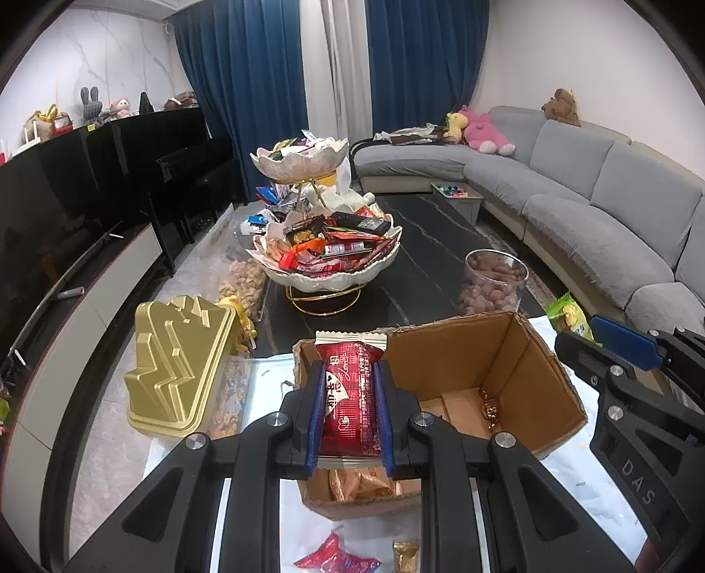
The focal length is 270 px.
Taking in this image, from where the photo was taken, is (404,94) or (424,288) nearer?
(424,288)

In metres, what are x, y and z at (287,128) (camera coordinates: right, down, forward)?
(-0.550, -1.513, 2.008)

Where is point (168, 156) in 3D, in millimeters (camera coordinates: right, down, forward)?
(-1057, -840, 1163)

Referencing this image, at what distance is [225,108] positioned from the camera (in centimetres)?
182.4

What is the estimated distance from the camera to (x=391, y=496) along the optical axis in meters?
0.133

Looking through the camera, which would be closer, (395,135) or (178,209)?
(178,209)

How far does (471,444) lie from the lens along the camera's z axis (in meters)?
0.067

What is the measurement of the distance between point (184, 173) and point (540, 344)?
6.261 feet

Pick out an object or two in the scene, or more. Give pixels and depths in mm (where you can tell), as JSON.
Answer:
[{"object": "open cardboard box", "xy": [542, 388], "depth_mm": 209}, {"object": "gold stepped box", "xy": [176, 370], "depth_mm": 247}, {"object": "two-tier shell bowl stand", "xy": [334, 280], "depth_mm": 407}, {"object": "red snack packet", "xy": [350, 405], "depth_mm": 101}, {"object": "gold-wrapped candy", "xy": [489, 407], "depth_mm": 291}, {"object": "grey sofa", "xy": [594, 211]}]

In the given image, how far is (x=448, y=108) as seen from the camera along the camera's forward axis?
1.997 metres

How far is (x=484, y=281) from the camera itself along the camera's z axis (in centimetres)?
31.7

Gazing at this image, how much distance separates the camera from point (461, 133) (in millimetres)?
1933

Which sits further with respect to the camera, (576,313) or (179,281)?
(179,281)

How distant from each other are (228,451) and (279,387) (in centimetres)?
32.8

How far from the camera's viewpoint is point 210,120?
75.36 inches

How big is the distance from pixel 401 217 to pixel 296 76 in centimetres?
198.3

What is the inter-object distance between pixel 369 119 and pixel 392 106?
0.841 feet

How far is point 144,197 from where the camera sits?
117.5 centimetres
